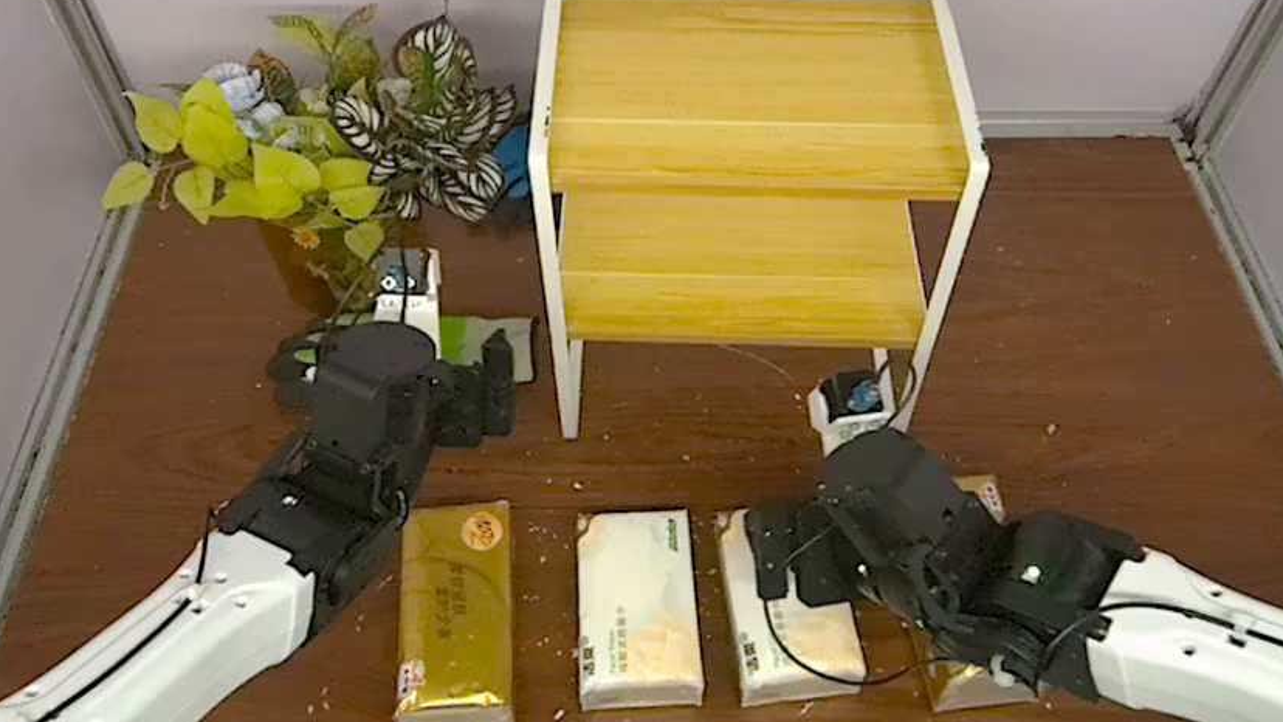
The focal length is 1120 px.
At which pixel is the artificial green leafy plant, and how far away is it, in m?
(335, 126), 0.849 m
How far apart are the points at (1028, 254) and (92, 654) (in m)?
0.921
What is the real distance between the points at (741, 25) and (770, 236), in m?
0.184
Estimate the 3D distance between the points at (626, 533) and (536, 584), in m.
0.095
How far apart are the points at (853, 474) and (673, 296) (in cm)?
29.7
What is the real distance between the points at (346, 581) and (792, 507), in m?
0.288
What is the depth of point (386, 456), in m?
0.654
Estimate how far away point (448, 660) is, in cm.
79.7
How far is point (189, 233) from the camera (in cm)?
116.3
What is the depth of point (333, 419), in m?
0.634
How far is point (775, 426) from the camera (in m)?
1.004
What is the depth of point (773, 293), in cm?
89.3
